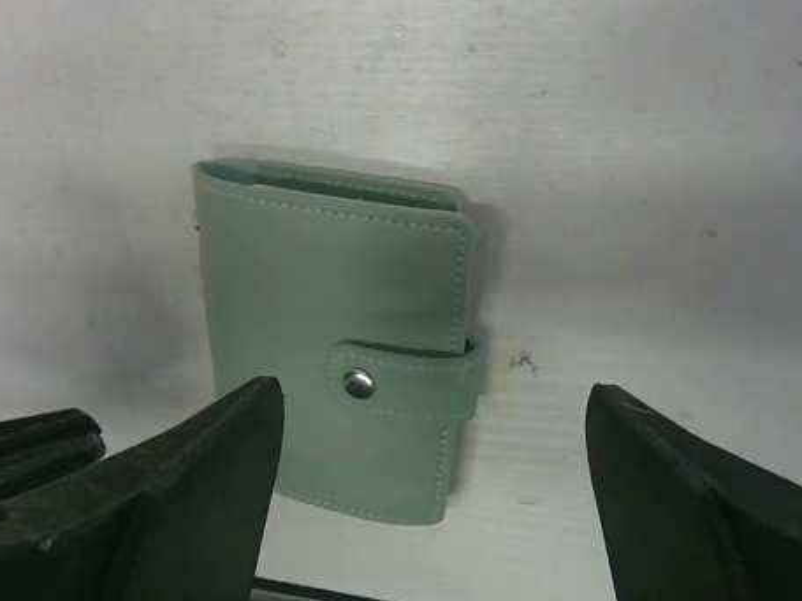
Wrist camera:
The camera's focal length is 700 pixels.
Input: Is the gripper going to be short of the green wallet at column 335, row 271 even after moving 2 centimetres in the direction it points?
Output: Yes.
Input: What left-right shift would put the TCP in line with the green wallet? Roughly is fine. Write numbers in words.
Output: Three centimetres to the left.
